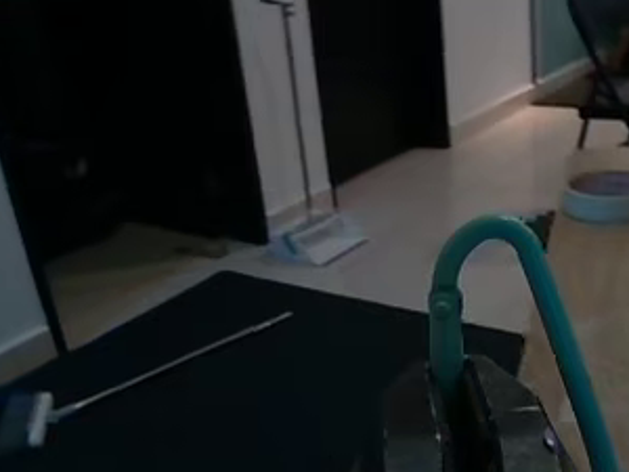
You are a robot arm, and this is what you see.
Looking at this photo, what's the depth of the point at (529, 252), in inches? 6.0
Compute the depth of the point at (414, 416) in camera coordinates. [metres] 0.090
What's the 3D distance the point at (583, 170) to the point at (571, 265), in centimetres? 22.7
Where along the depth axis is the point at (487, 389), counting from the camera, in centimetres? 9.1
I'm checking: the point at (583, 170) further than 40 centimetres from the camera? Yep.
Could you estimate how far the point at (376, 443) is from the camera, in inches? 3.4
